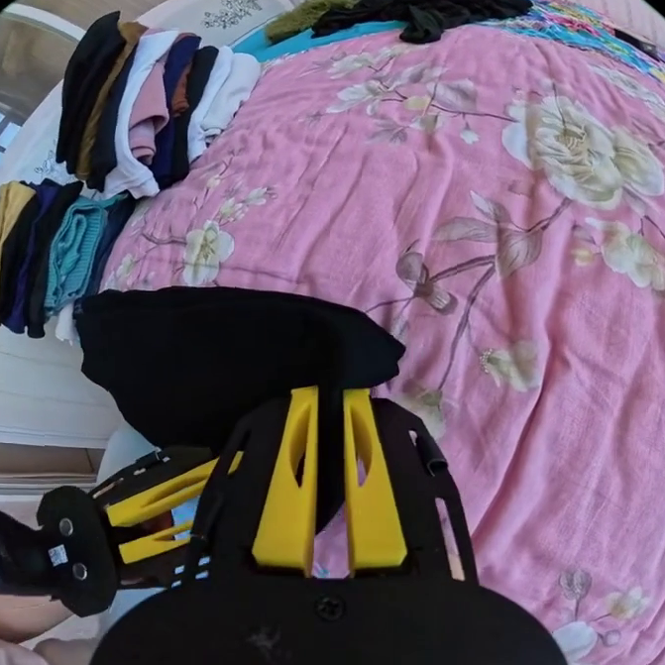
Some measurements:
Which is nearer to the camera, would you say: the surface at (231, 272) or the surface at (510, 474)? Between the surface at (231, 272) and the surface at (510, 474), the one closer to the camera is the surface at (510, 474).
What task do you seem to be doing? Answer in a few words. Folding and sorting clothes.
How much distance separates the camera from the pink floral bedspread @ (547, 279), in cm? No need to be exact. In this image, the depth of the pink floral bedspread @ (547, 279) is roughly 14 centimetres.
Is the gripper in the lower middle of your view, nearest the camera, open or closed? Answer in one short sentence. It is slightly open, with a narrow gap between its jaws.
What's the length of the vector from the pink floral bedspread @ (547, 279) to the surface at (557, 449), in cm? No need to be exact. As the crow flies, the pink floral bedspread @ (547, 279) to the surface at (557, 449) is 10 centimetres.
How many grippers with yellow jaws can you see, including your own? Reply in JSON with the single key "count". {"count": 2}
If I'm looking through this camera, how far away is the surface at (432, 260), in cm? No need to be exact. The range from the camera to the surface at (432, 260) is 18 centimetres.
